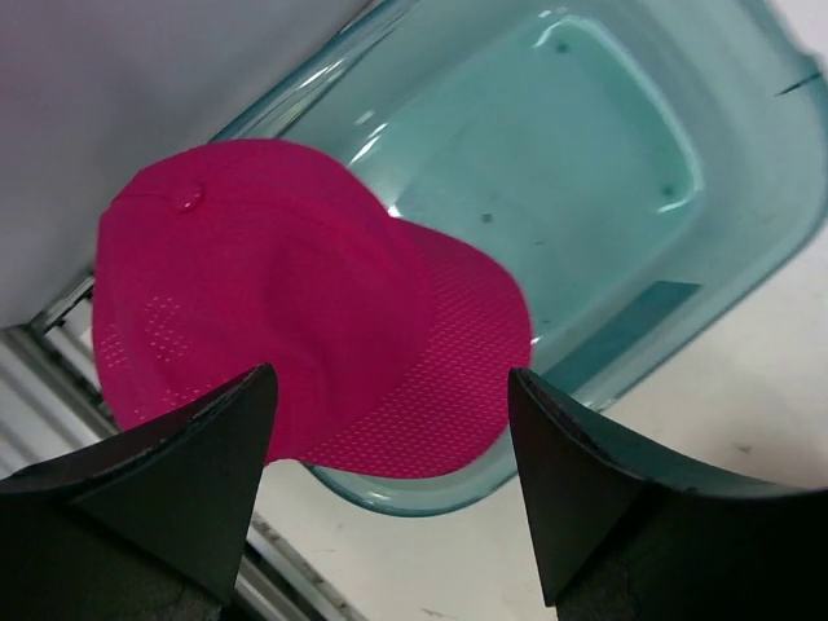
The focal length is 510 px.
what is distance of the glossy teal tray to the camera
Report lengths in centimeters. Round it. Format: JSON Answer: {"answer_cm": 36}
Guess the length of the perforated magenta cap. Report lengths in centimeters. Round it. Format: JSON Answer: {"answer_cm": 23}
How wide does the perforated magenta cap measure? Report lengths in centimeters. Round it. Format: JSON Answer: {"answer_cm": 16}
